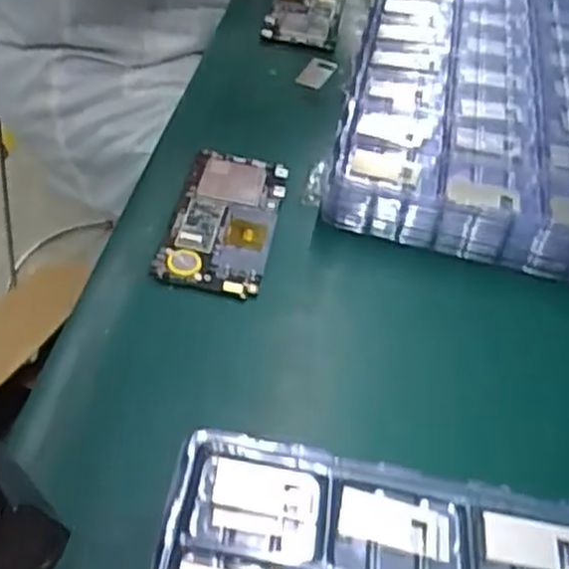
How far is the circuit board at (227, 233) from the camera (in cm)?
48.5
